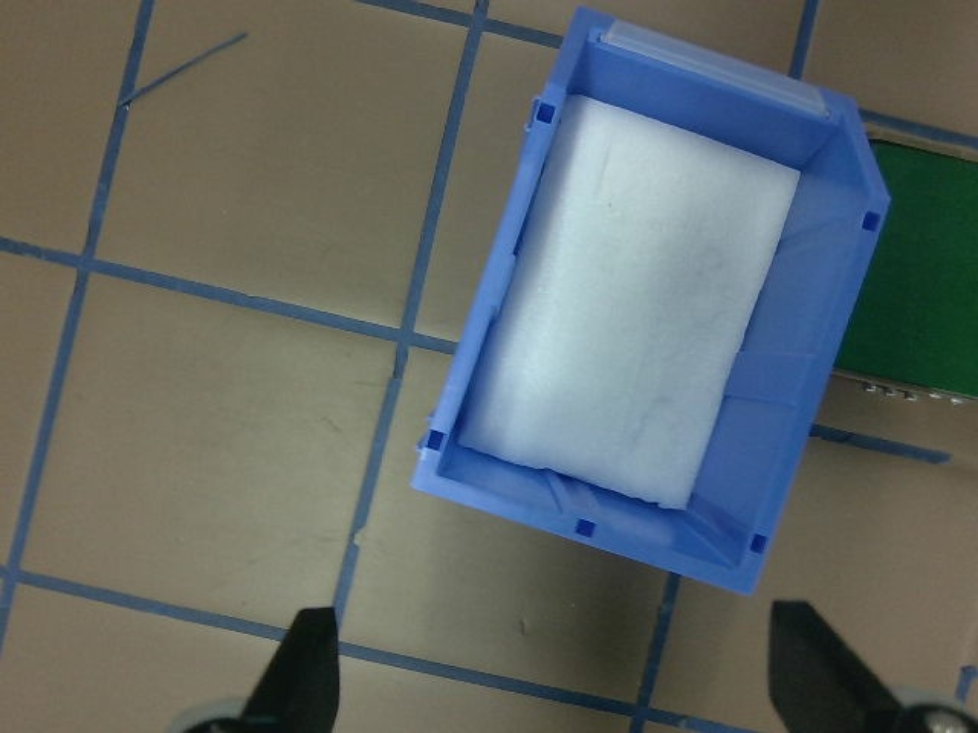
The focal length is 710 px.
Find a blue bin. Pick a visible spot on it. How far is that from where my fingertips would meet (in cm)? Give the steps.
Where the fingertips would meet: pixel (548, 623), depth ≈ 16.0 cm
Blue bin: pixel (786, 121), depth ≈ 47.0 cm
Ahead = object depth − fingertip depth = 47.0 − 16.0 = 31.0 cm
Right of the fingertips ≈ 18.2 cm
Down from the fingertips ≈ -22.2 cm
Total distance = √(ahead² + right² + down²) = √(31.0² + 18.2² + (-22.2)²) = 42.3 cm
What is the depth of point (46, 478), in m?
0.523
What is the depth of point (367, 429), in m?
0.526
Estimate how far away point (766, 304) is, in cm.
48.4
